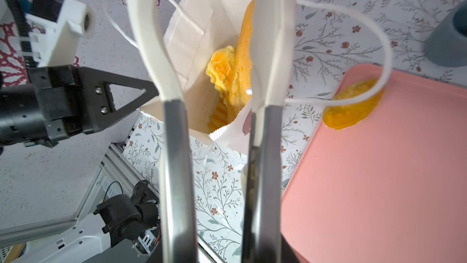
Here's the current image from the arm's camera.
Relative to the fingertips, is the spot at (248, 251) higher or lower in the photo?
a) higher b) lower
b

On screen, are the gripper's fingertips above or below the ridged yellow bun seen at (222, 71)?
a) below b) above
a

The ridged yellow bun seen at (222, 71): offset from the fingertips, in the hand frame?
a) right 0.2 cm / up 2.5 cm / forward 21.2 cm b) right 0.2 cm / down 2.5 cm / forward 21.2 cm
a

